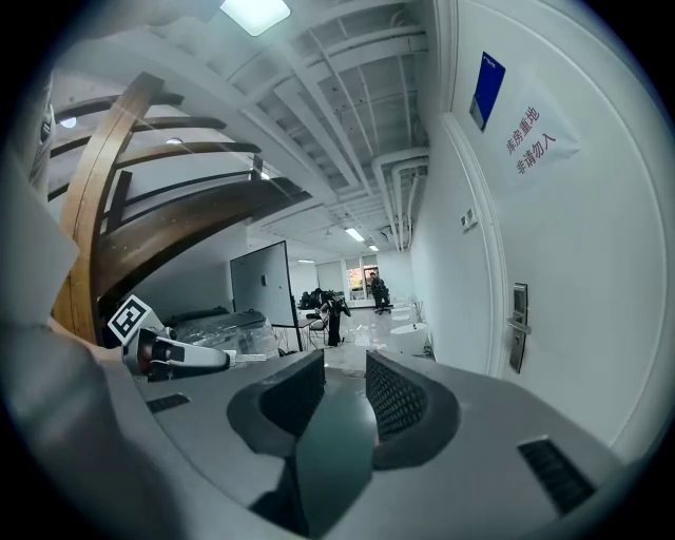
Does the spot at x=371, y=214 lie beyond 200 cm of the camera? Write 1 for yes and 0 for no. 1
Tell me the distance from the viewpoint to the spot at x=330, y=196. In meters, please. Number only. 1.981
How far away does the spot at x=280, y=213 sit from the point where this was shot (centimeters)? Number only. 223.0
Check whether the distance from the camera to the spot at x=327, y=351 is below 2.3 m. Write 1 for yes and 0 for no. 0
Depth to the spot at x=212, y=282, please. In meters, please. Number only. 1.789
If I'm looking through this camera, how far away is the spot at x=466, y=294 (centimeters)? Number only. 93.2
